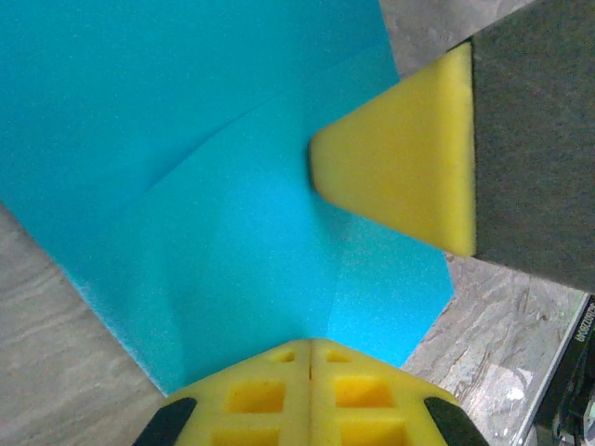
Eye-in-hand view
1. I'd like to know which is nearer the camera: the surface at (x=375, y=117) or the surface at (x=418, y=319).
The surface at (x=375, y=117)
2. Is the gap between the camera and the surface at (x=285, y=154) smaller than 70 millimetres? (Y/N)
N
3. Estimate depth: the surface at (x=232, y=224).
Roughly 77 millimetres
